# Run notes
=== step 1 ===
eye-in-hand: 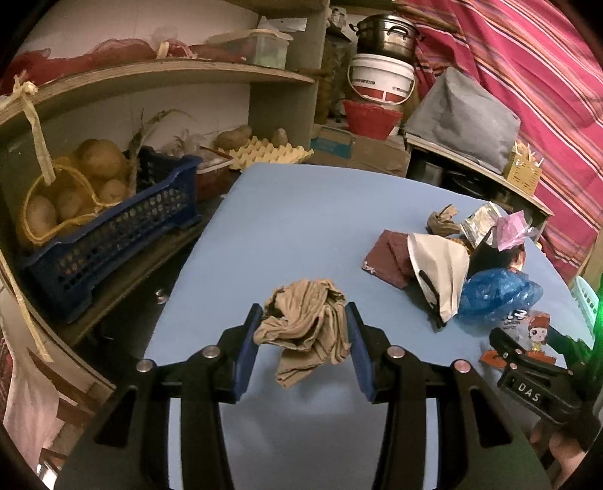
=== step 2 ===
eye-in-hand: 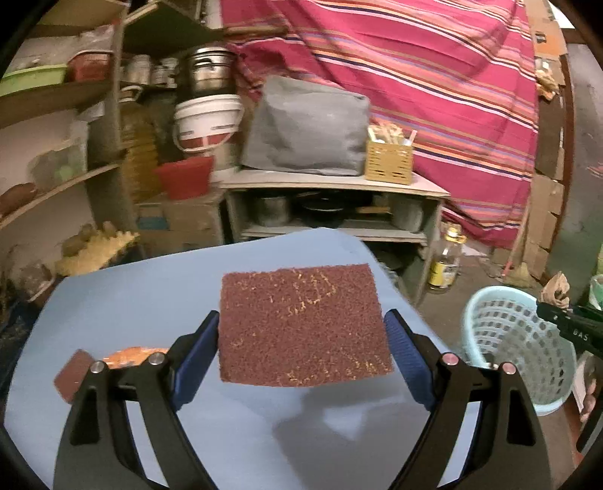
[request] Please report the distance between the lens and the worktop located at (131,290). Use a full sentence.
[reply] Measured from the camera, the worktop located at (131,290) is 13.4 inches away.
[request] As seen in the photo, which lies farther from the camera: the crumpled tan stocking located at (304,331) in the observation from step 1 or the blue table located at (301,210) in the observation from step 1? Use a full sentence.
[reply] As for the crumpled tan stocking located at (304,331) in the observation from step 1 and the blue table located at (301,210) in the observation from step 1, the farther away is the blue table.
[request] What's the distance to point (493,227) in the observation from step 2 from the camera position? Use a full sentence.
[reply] The scene depth at point (493,227) in the observation from step 2 is 43.4 inches.
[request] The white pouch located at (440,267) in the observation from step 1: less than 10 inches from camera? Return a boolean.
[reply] True
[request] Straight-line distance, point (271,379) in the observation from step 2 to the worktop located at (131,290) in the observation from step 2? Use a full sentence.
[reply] The segment joining point (271,379) in the observation from step 2 and the worktop located at (131,290) in the observation from step 2 has a length of 15.4 inches.
